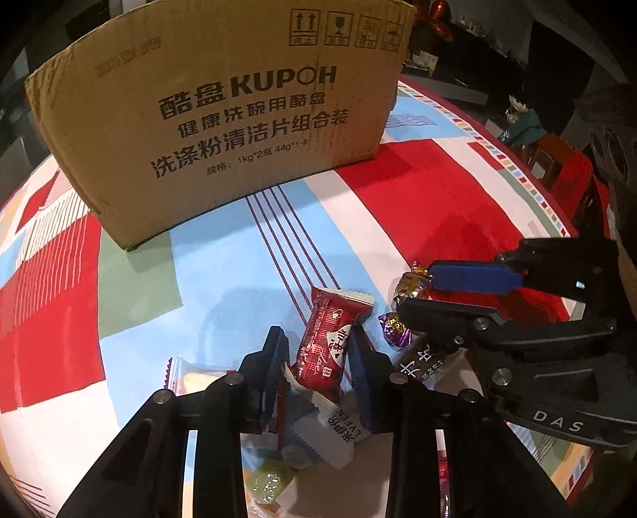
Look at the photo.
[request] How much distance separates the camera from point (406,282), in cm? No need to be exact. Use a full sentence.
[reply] Judging by eye, point (406,282) is 13 centimetres from the camera.
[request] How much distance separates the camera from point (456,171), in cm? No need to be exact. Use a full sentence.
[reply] Judging by eye, point (456,171) is 22 centimetres from the camera.
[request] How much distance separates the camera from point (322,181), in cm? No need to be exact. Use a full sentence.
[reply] Judging by eye, point (322,181) is 19 centimetres from the camera.
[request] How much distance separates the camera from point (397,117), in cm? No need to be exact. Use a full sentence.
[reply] Judging by eye, point (397,117) is 27 centimetres from the camera.
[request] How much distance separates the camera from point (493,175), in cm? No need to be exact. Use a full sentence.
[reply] Judging by eye, point (493,175) is 23 centimetres from the camera.
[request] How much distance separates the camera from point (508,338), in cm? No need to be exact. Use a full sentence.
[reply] Judging by eye, point (508,338) is 7 centimetres from the camera.
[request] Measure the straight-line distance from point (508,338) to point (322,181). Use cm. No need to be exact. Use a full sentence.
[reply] The direct distance between point (508,338) and point (322,181) works out to 17 centimetres.
